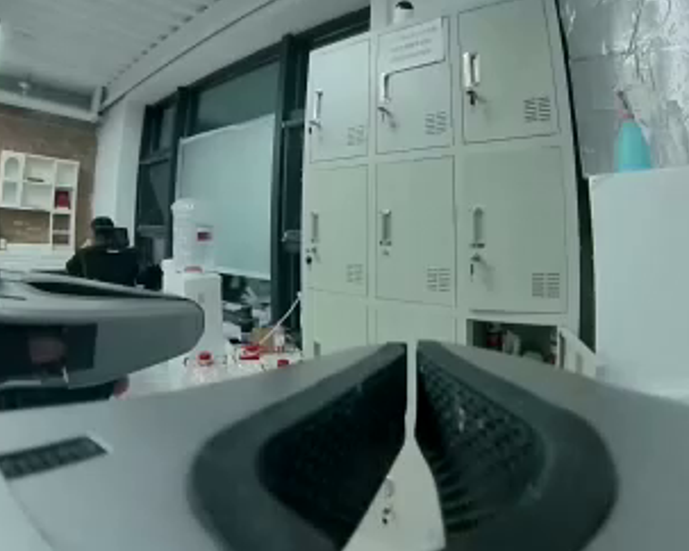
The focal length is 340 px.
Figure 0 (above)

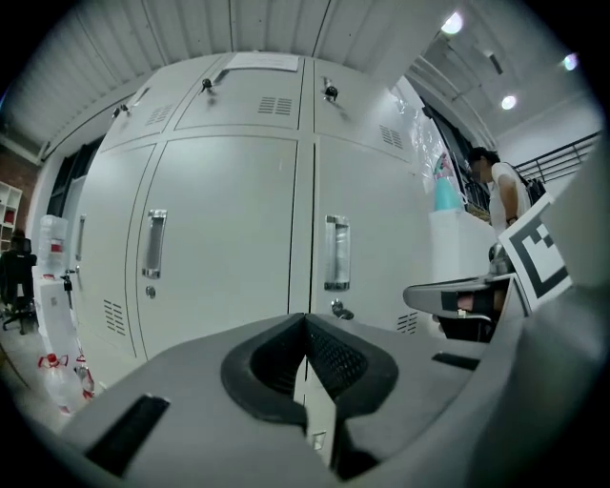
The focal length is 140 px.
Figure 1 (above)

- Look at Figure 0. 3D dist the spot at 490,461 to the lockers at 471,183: 33.7 inches
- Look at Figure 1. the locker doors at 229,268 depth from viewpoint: 7.3 inches
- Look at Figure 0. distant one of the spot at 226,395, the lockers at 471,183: The lockers at 471,183
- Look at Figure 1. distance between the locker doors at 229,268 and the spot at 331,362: 6.8 inches
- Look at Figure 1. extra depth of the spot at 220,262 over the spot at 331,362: 4.6 inches
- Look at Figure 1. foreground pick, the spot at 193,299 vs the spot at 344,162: The spot at 193,299
